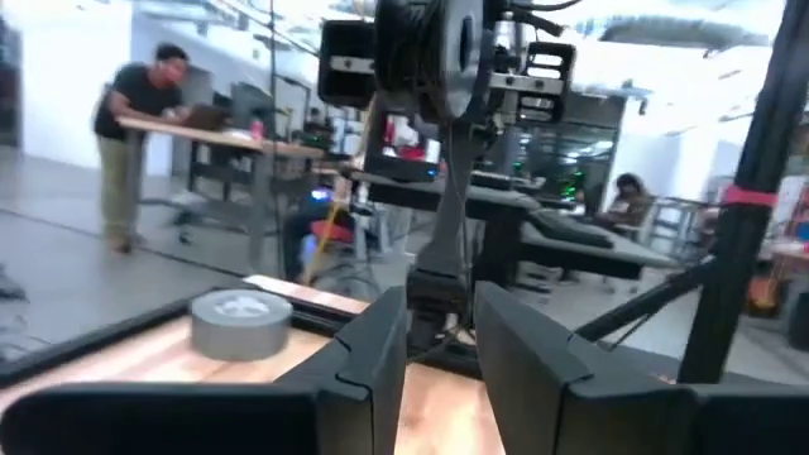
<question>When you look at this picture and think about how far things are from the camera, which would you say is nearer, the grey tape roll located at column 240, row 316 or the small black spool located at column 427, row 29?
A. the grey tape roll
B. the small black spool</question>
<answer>B.</answer>
